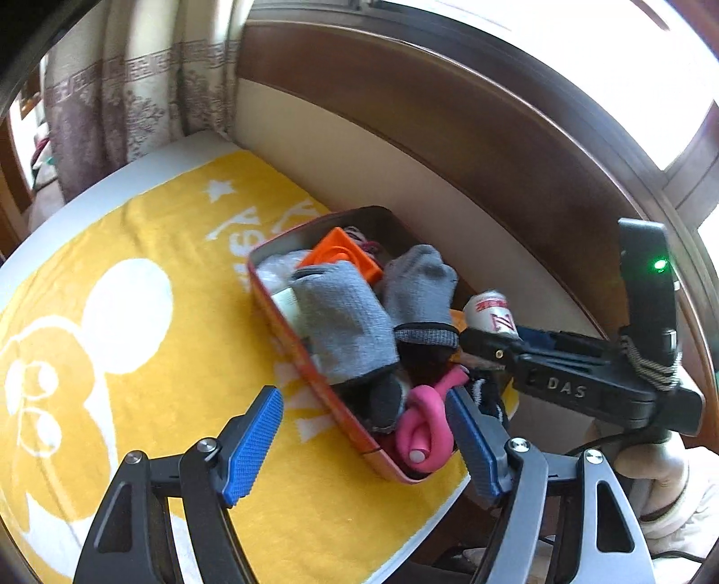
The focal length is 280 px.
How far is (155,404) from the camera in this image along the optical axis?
0.19 m

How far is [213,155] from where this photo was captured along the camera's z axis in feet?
1.29

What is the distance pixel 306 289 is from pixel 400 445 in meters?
0.13

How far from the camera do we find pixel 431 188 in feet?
0.87

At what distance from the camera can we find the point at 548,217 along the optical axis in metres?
0.19

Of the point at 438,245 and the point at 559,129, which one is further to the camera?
the point at 438,245

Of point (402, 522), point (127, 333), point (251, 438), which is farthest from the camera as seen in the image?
point (127, 333)

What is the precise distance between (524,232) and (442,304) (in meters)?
0.12

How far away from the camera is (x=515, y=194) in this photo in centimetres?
20.4

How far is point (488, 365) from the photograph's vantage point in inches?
7.54

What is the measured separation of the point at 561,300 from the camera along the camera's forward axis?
232mm

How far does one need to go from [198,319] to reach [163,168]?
356 mm

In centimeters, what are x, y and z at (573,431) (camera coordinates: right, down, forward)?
(30.9, 17.2, 29.2)

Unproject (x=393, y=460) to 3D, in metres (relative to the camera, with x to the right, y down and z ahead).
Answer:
(0.022, 0.107, 0.182)

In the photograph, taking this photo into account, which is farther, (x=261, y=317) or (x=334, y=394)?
(x=261, y=317)

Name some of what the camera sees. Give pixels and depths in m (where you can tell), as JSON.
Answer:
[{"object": "red tin", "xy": [314, 364], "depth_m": 0.193}, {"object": "yellow towel", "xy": [134, 234], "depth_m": 0.270}, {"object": "orange block", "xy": [346, 256]}]

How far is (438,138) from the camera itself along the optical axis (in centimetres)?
21.7

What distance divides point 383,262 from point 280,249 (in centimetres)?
13.2
